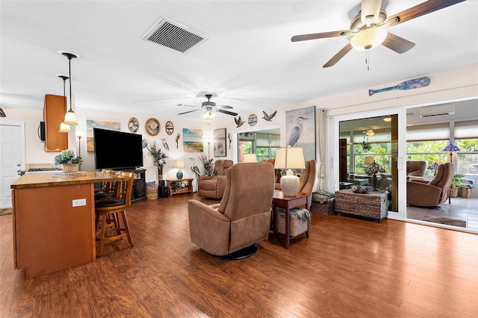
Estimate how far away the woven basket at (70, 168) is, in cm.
300.8
